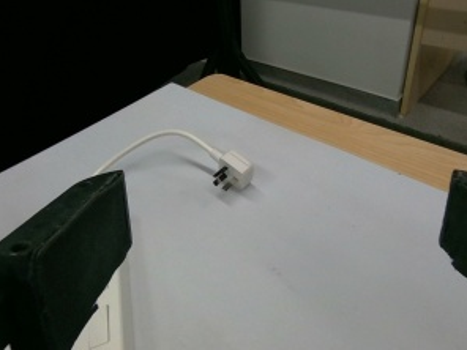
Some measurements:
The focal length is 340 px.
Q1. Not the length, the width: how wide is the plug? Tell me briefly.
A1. Around 0.035 m across.

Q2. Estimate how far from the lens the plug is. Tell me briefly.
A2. It's roughly 0.355 m from the lens.

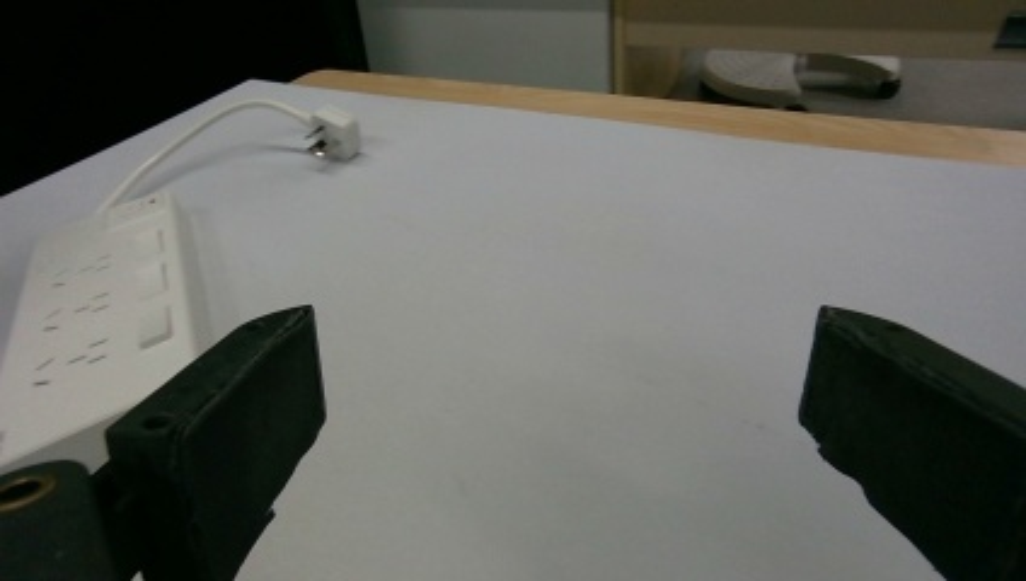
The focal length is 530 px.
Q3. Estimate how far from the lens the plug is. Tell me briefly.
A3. It's roughly 0.400 m from the lens.

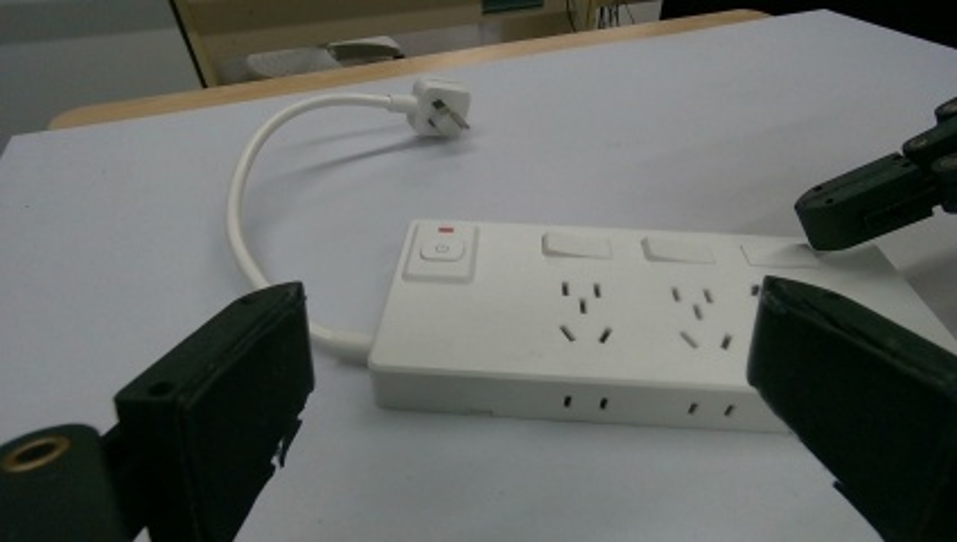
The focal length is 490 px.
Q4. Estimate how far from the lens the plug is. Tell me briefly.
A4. It's roughly 0.312 m from the lens.

